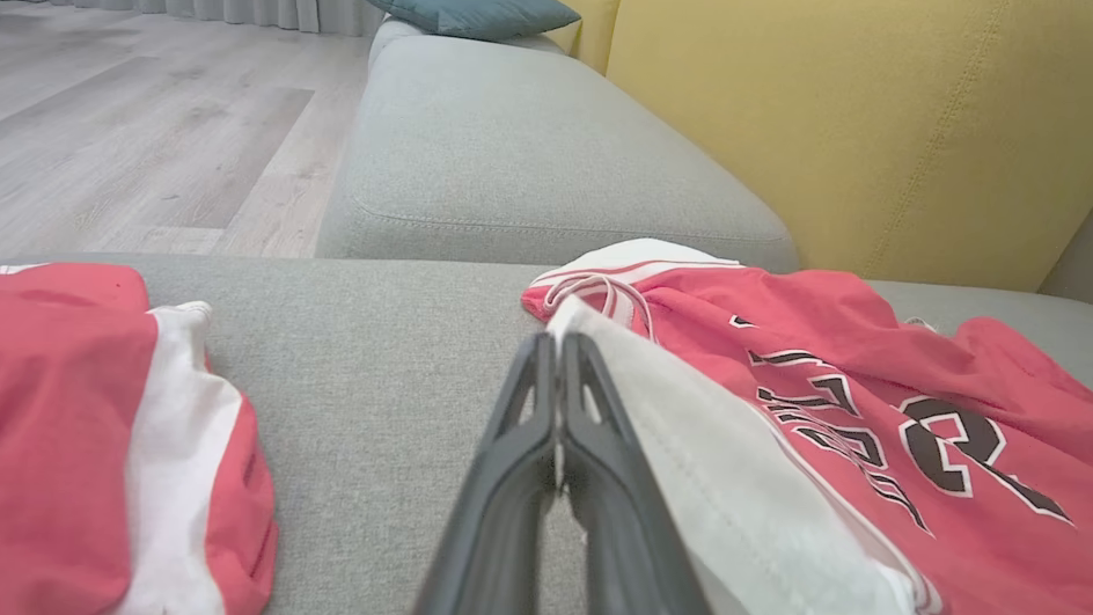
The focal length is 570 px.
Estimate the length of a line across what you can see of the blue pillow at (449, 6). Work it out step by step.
Physical size ≈ 55.7 cm
Endpoints: (375, 6), (566, 6)
Apparent size = 566 - 375 = 191 px
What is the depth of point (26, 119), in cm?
147.7
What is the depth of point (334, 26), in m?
3.250
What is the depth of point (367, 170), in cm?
62.7
